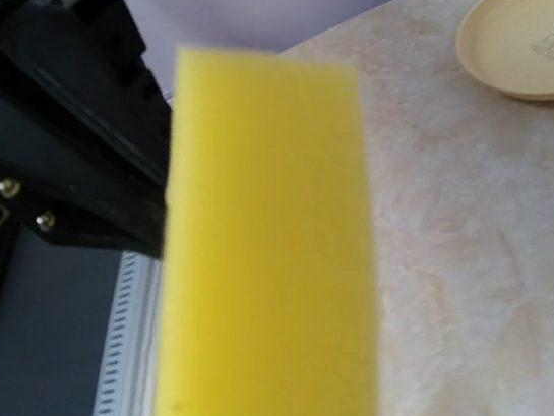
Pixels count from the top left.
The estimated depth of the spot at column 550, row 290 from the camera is 35.2 cm.
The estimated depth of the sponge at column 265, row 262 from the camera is 7.5 cm.
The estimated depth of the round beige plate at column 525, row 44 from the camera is 49.6 cm.
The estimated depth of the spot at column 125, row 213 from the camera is 12.1 cm.
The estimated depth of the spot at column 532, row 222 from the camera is 39.1 cm.
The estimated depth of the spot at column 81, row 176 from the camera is 12.1 cm.
